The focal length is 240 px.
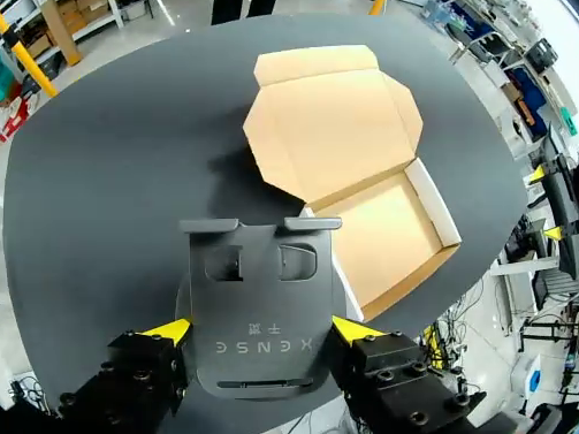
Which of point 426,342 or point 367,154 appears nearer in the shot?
point 367,154

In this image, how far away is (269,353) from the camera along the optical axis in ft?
0.282

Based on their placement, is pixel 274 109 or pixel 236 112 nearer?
pixel 274 109

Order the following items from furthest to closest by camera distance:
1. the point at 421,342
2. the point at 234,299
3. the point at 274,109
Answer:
the point at 421,342 > the point at 274,109 > the point at 234,299

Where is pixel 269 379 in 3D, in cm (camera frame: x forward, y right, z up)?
(8.5, -0.7, -6.8)

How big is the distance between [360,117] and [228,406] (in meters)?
0.390

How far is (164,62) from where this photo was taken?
33.6 cm

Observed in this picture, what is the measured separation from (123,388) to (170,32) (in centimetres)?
215.3

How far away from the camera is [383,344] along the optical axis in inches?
2.66

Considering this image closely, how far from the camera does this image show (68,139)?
10.62 inches

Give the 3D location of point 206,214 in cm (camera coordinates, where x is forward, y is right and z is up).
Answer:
(27.9, -9.9, 0.3)

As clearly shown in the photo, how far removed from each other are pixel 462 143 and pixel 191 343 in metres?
0.559

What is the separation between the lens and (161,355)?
60 mm

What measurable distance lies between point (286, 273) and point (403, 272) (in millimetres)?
263

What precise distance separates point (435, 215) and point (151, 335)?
1.200 ft

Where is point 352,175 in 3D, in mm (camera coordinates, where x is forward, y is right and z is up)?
(276, 74, 49)

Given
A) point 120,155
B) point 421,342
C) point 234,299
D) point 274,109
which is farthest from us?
point 421,342

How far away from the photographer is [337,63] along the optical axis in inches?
10.30

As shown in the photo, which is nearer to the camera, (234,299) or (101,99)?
(234,299)

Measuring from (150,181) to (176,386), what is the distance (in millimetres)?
278

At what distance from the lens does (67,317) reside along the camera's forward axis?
0.206 m

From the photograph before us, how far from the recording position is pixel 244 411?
0.732ft

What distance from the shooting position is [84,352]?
199 mm
